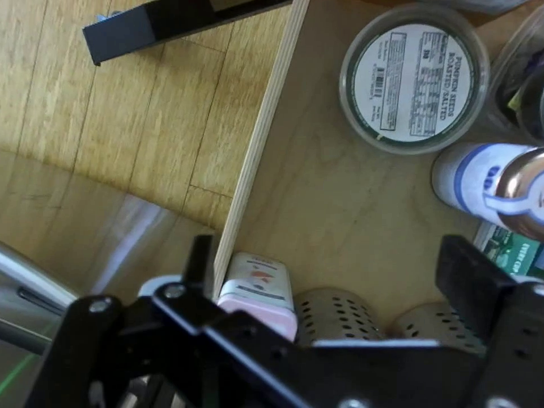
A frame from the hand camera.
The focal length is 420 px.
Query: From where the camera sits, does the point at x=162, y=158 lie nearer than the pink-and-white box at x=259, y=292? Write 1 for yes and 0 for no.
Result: 0
